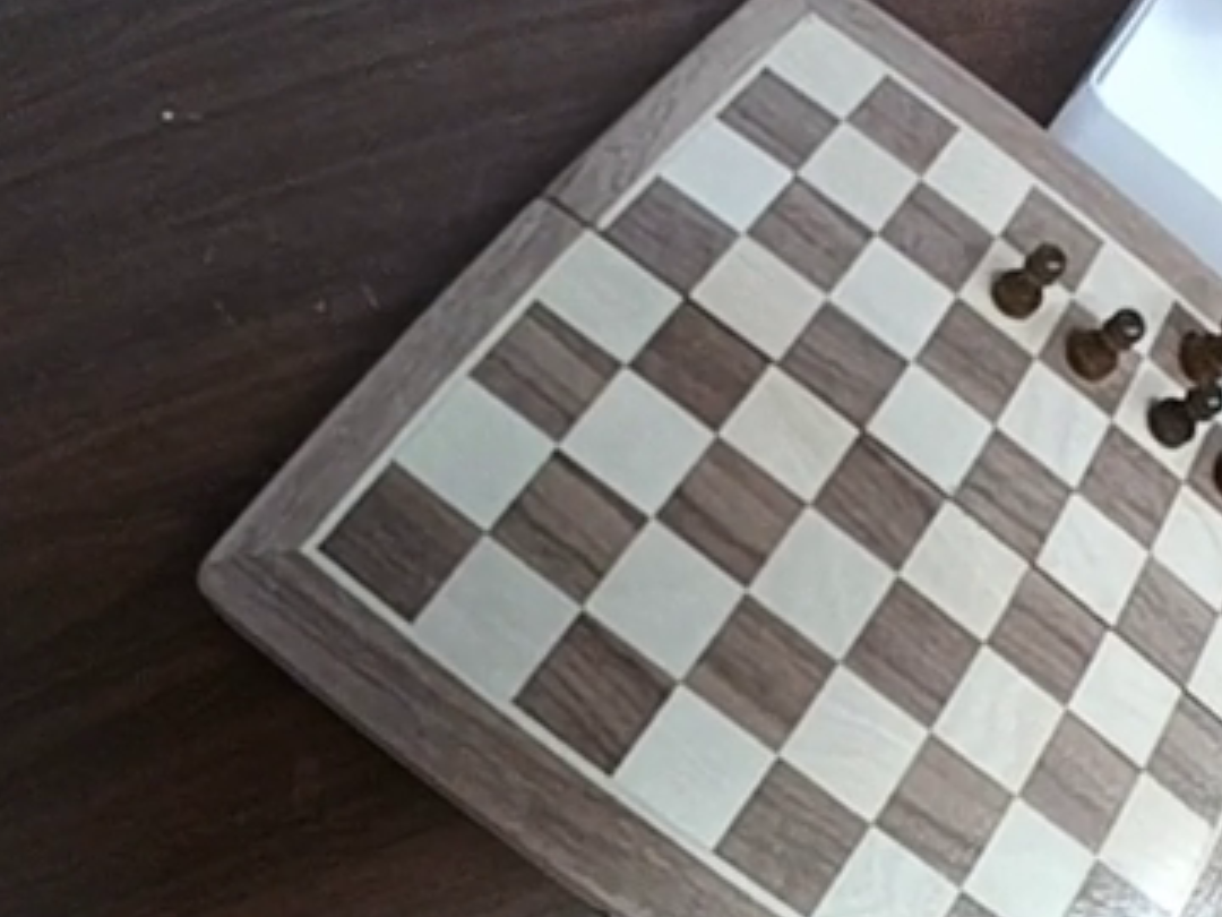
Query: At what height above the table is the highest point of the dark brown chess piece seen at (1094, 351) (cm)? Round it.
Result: 5
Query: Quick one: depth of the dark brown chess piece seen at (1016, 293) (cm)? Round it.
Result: 33
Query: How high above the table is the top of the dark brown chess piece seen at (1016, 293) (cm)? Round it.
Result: 5
